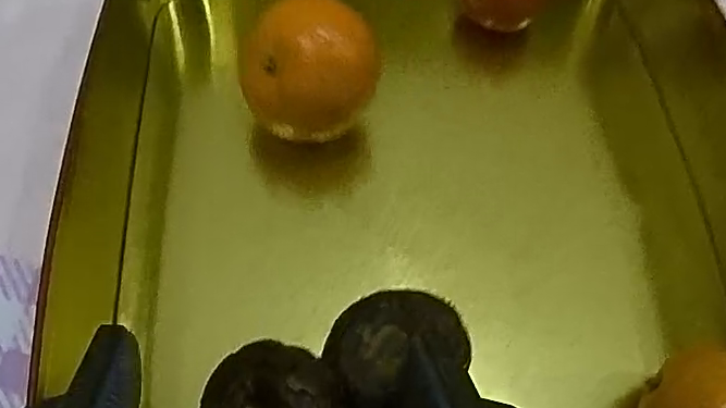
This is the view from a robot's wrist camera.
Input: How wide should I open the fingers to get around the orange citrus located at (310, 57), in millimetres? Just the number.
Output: 38
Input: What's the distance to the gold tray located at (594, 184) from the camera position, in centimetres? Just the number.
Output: 18.4
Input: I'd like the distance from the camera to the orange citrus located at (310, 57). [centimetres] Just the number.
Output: 17.9
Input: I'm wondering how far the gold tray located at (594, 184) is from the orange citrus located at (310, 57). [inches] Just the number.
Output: 3.7
